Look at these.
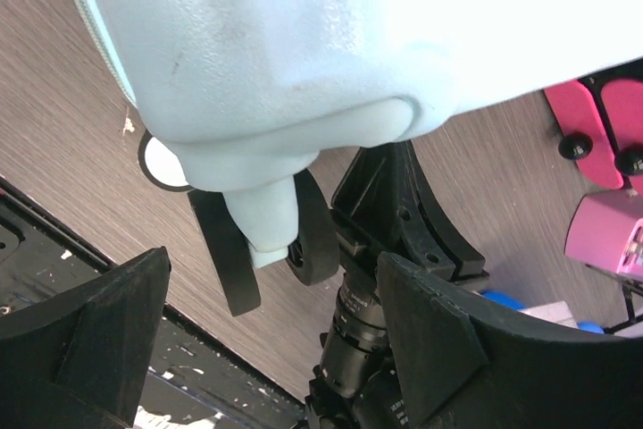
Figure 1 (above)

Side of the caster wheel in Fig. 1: right.
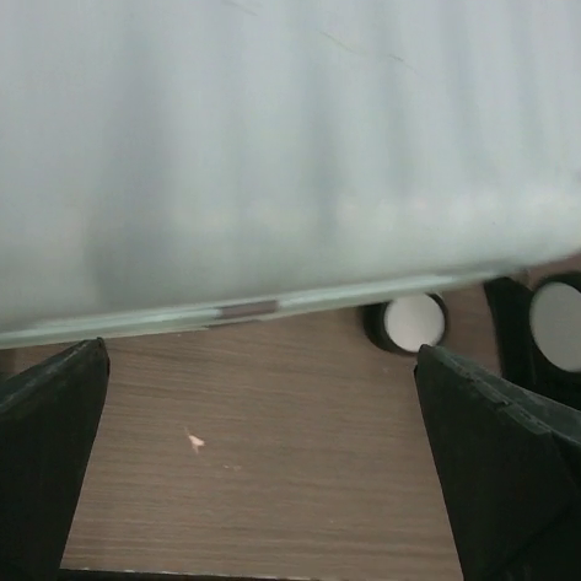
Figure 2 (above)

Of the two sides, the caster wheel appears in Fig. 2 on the right.
